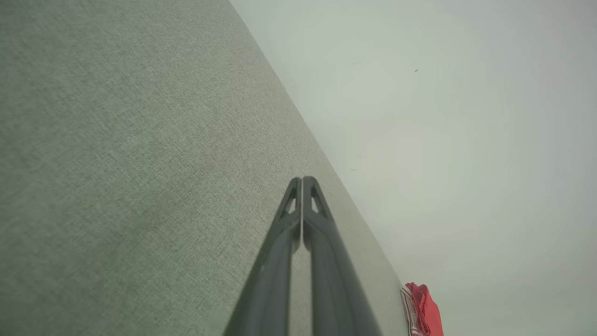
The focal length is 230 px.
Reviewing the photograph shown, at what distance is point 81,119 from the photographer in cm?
13.8

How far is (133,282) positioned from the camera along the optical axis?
0.13m

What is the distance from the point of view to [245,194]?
0.778 feet

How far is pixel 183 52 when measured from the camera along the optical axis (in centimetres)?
24.7

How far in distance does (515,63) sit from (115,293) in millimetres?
762

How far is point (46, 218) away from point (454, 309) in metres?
1.21

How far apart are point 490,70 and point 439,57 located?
0.399ft

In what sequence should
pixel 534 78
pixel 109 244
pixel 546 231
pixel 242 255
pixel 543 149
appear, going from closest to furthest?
pixel 109 244
pixel 242 255
pixel 534 78
pixel 543 149
pixel 546 231

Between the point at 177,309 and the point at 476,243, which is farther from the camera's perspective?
the point at 476,243

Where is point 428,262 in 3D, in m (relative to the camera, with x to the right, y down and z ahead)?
(0.472, 0.307, 0.814)

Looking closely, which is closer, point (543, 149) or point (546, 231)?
point (543, 149)

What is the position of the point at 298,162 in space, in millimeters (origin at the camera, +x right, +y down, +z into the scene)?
(-1, -25, 380)

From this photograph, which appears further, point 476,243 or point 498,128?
point 476,243

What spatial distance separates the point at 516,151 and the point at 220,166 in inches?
29.38

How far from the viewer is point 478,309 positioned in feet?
2.83

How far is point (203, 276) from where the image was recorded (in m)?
0.17

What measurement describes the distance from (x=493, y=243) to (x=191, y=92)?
3.110 ft

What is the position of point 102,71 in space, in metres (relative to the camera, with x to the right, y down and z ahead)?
(-0.144, -0.078, 0.160)

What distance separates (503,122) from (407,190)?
0.941 ft

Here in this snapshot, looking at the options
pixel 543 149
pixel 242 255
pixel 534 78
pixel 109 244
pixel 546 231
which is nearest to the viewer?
pixel 109 244

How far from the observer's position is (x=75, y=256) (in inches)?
4.56

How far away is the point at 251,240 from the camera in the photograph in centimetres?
22.2

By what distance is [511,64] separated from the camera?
19.12 inches
